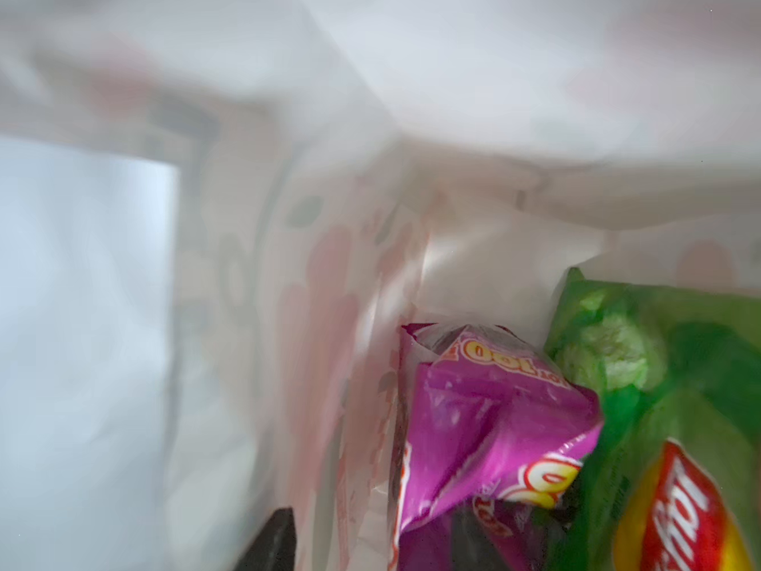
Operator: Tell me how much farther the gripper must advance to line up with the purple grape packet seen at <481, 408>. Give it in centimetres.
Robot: 3.5
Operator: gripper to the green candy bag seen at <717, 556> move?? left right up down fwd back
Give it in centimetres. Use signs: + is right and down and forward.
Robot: [+8.2, +0.1, -0.6]
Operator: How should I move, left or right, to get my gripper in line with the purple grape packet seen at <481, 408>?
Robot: right
